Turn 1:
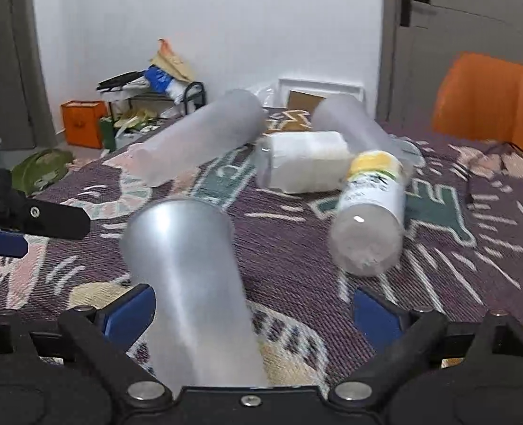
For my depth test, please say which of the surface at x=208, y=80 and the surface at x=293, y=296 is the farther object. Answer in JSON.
{"estimate": "surface at x=208, y=80"}
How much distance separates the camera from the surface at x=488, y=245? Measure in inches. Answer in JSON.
{"estimate_in": 12.1}
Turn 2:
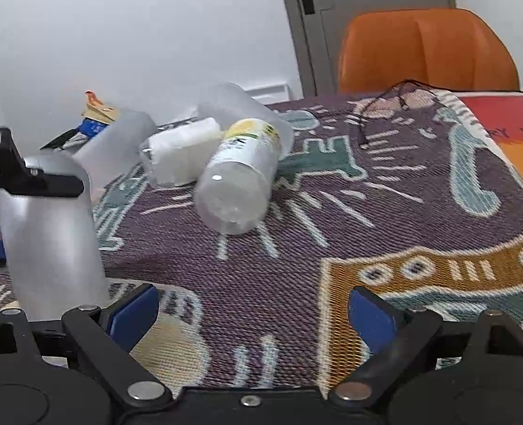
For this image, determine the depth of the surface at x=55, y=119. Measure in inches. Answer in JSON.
{"estimate_in": 80.0}
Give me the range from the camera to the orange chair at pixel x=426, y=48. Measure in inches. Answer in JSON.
{"estimate_in": 29.6}
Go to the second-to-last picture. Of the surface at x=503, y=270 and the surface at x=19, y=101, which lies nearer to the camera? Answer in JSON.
{"estimate": "surface at x=503, y=270"}
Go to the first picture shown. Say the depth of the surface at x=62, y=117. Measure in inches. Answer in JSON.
{"estimate_in": 96.4}
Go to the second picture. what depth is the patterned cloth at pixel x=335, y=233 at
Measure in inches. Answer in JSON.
{"estimate_in": 10.7}
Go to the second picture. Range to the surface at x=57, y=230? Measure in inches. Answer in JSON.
{"estimate_in": 7.9}
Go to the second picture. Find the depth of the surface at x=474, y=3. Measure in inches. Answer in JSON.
{"estimate_in": 44.9}
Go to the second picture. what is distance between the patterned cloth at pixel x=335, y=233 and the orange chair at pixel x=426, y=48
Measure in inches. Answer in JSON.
{"estimate_in": 29.0}
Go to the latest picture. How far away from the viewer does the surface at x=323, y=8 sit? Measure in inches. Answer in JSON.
{"estimate_in": 59.1}
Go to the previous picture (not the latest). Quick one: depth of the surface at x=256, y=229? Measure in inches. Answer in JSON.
{"estimate_in": 13.5}
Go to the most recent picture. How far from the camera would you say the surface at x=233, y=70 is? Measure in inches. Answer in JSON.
{"estimate_in": 69.2}
